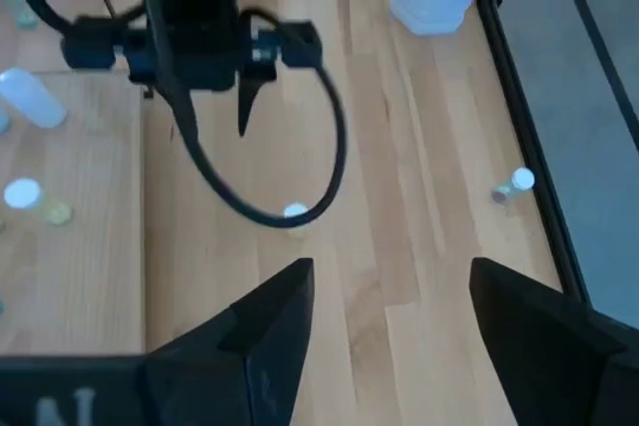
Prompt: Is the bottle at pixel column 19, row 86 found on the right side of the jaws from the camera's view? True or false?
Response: false

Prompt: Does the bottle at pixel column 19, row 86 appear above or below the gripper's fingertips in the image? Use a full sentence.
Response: In the image, the bottle at pixel column 19, row 86 is above the gripper's fingertips.

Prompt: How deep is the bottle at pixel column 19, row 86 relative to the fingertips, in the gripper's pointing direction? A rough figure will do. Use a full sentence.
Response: Depth-wise, along the approach, the bottle at pixel column 19, row 86 lies in front of the fingers by 28 cm.

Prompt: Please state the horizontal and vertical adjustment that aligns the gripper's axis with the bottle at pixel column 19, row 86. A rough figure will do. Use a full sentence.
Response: The sideways and vertical offset from the gripper's axis to the bottle at pixel column 19, row 86 is 33 cm to the left and 4 cm up.

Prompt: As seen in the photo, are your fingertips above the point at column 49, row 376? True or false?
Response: True.

